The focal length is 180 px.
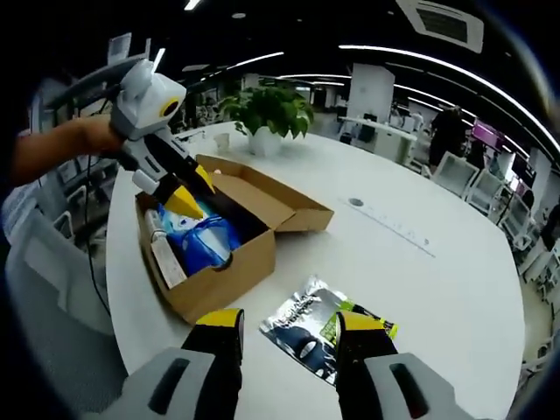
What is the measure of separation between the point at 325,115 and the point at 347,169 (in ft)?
16.731

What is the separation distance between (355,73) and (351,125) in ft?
6.351

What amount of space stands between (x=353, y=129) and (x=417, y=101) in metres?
2.862

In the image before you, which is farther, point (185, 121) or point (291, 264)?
point (185, 121)

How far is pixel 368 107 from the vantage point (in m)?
4.171

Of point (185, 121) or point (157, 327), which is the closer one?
point (157, 327)

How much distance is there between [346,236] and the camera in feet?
1.184

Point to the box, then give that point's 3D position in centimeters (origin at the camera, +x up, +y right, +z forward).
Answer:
[223, 271], at (-5.3, -7.4, 19.8)

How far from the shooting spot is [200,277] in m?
0.175

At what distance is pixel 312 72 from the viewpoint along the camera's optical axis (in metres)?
4.430

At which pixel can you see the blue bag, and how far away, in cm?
(201, 232), 26.9 cm

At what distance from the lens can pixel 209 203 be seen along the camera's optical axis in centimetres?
35.4

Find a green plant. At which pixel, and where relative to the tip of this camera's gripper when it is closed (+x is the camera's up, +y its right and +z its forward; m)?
[267,110], offset (0.458, -0.086, 0.432)

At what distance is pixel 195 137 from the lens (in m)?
0.987

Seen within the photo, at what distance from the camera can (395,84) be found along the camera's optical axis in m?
3.882

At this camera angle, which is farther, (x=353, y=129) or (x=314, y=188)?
(x=353, y=129)

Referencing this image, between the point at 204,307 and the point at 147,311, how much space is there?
117 mm

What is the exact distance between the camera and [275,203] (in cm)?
39.4

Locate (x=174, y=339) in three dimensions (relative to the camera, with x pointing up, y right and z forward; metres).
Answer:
(-0.154, -0.154, 0.180)

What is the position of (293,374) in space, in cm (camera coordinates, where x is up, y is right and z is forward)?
(-17.6, 0.6, 16.6)
